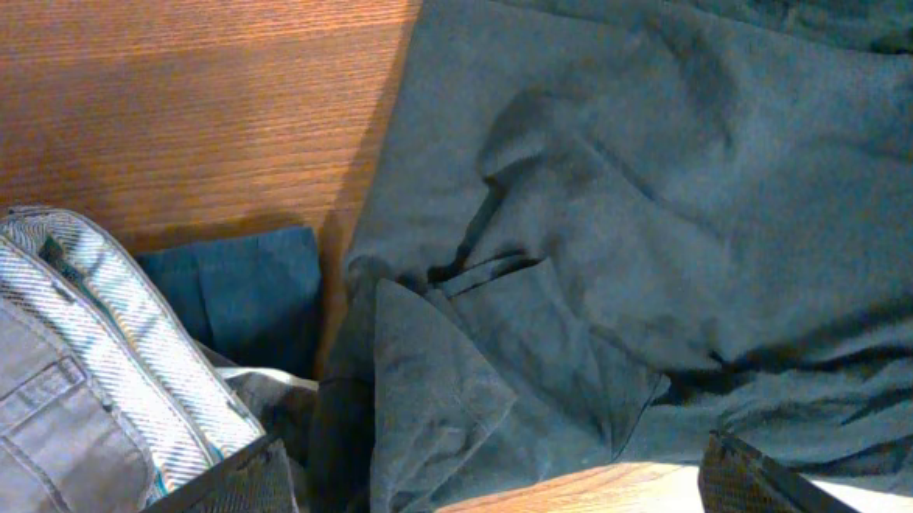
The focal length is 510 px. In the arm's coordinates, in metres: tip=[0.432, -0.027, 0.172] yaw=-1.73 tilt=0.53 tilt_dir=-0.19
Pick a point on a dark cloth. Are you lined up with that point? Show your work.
Dark cloth: at (672, 255)
Going straight down, the gripper lands at: (491, 372)
Offset right in the picture ≈ 0.100 m
Offset up in the picture ≈ 0.063 m
Picture right, in the arm's axes = (cos(yaw), sin(yaw)) = (cos(-1.73), sin(-1.73)) = (-0.159, -0.987)
Picture up, in the arm's axes = (-sin(yaw), cos(yaw)) = (0.987, -0.159)
Move = offset right × picture right + offset up × picture up = 0.100 × (-0.159, -0.987) + 0.063 × (0.987, -0.159) = (0.046, -0.109) m
New position = tip + move = (0.432, -0.027) + (0.046, -0.109) = (0.478, -0.136) m
Length of the move = √(0.046² + (-0.109)²) = 0.118 m
Lined up (within 0.02 m)? 0.118 ≥ 0.02, so no
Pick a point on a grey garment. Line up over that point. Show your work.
Grey garment: at (78, 473)
Going straight down, the gripper lands at: (491, 372)
Offset right in the picture ≈ -0.158 m
Offset up in the picture ≈ -0.034 m
Picture right, in the arm's axes = (cos(yaw), sin(yaw)) = (cos(-1.73), sin(-1.73)) = (-0.159, -0.987)
Picture up, in the arm's axes = (-sin(yaw), cos(yaw)) = (0.987, -0.159)
Move = offset right × picture right + offset up × picture up = -0.158 × (-0.159, -0.987) + (-0.034) × (0.987, -0.159) = (-0.008, 0.161) m
New position = tip + move = (0.432, -0.027) + (-0.008, 0.161) = (0.424, 0.134) m
Length of the move = √((-0.008)² + 0.161²) = 0.161 m
Lined up before the move (within 0.02 m)? 0.161 ≥ 0.02, so no
